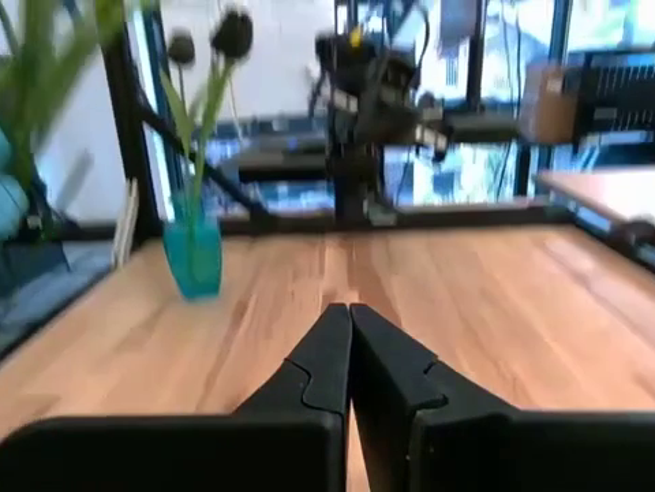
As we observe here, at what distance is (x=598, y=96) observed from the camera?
7.204ft

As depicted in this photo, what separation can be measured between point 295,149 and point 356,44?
631 millimetres

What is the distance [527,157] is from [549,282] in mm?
2160

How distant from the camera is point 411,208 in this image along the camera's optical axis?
824mm

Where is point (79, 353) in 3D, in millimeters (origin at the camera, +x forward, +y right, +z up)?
(444, -256, -111)

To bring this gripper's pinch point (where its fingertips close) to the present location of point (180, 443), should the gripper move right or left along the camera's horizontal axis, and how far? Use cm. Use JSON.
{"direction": "left", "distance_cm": 1.8}

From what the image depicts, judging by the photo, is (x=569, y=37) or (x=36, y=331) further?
(x=569, y=37)

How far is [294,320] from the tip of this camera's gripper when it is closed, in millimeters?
393

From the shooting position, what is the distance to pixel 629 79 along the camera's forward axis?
2.153 meters

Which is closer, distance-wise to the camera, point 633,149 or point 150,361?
point 150,361

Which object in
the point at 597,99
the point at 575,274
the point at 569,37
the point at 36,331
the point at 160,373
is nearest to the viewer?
the point at 160,373

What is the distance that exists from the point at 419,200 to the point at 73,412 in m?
0.695

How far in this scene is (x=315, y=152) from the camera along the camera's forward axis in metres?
1.166

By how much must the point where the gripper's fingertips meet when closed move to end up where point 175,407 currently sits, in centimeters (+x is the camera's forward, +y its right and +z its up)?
(25.1, -13.3, -11.5)

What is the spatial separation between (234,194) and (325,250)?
20.0cm

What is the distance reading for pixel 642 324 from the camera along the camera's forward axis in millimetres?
458

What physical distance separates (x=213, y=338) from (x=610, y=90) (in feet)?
7.971

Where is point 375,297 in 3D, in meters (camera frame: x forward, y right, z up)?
(0.538, 0.058, -0.062)

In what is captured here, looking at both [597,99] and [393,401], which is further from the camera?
[597,99]

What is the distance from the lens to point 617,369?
390 millimetres

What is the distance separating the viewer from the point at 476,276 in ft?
1.912

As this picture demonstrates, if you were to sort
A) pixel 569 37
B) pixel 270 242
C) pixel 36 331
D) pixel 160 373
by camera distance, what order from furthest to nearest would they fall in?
pixel 569 37 → pixel 270 242 → pixel 36 331 → pixel 160 373

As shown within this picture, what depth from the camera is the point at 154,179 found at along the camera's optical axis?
0.765m

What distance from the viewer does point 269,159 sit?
118.3 centimetres

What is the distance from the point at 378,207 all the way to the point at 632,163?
2217mm

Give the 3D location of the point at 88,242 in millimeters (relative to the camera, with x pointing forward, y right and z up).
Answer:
(802, -446, 7)

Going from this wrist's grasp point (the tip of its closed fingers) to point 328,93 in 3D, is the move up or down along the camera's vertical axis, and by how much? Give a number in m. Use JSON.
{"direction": "up", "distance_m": 0.196}
